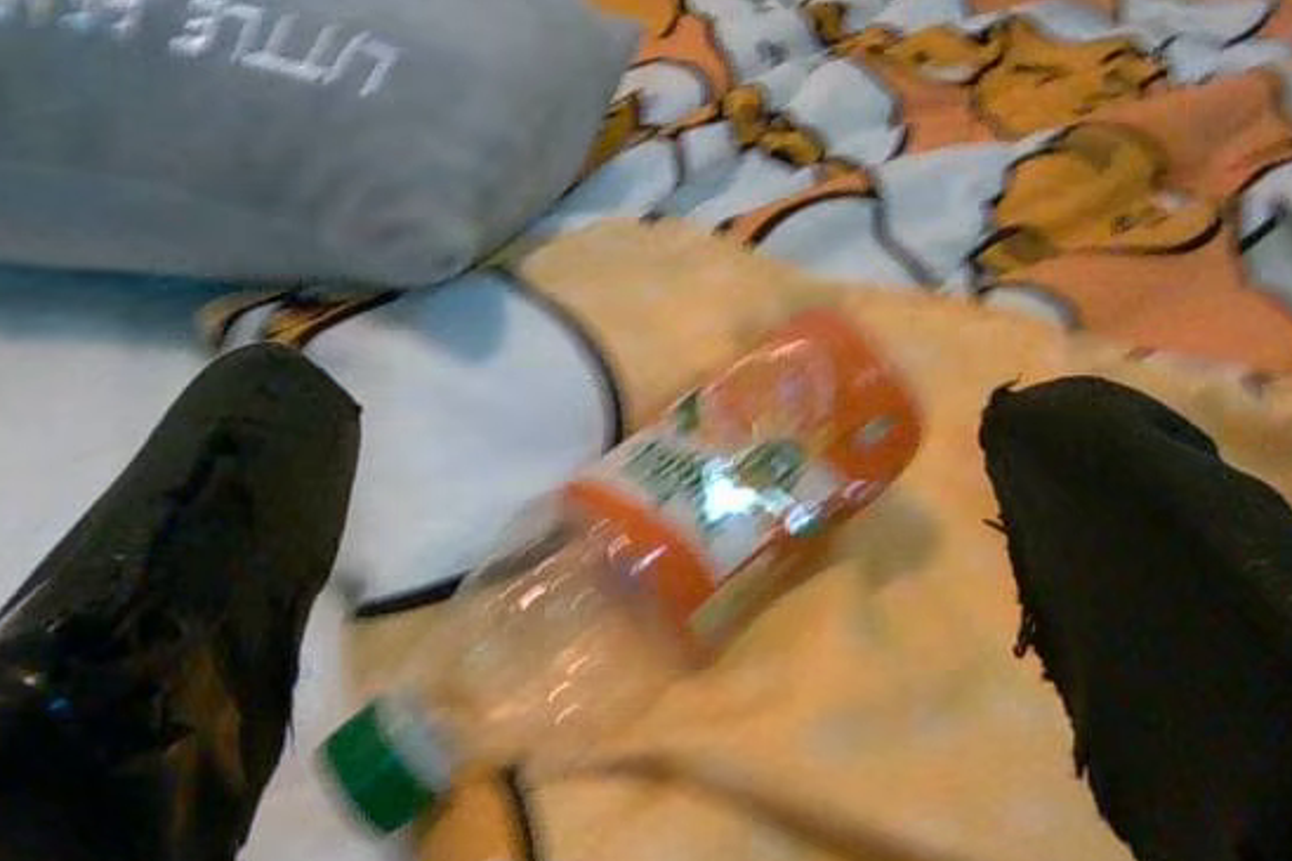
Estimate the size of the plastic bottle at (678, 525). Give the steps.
Real span ~ 17.4 cm
Opposite edges: (359, 810), (873, 353)
Apparent span = sqrt((873 - 359)**2 + (810 - 353)**2) = 688 px
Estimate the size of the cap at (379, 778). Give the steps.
Real span ~ 2.9 cm
Opposite edges: (343, 725), (410, 822)
Apparent span = sqrt((410 - 343)**2 + (822 - 725)**2) = 118 px
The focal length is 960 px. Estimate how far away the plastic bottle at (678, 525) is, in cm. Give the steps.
Distance from the camera = focal length * real span / apparent span = 960 * 17.4 / 688 = 24.3 cm
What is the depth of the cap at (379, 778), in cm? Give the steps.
Distance from the camera = focal length * real span / apparent span = 960 * 2.9 / 118 = 23.6 cm
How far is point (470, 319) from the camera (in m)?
0.305
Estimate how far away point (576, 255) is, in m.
0.331
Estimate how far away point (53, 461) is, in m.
0.345
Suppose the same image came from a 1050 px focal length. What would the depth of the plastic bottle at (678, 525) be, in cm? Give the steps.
Distance from the camera = focal length * real span / apparent span = 1050 * 17.4 / 688 = 26.6 cm
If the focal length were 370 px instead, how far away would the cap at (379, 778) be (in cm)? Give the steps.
Distance from the camera = focal length * real span / apparent span = 370 * 2.9 / 118 = 9.1 cm
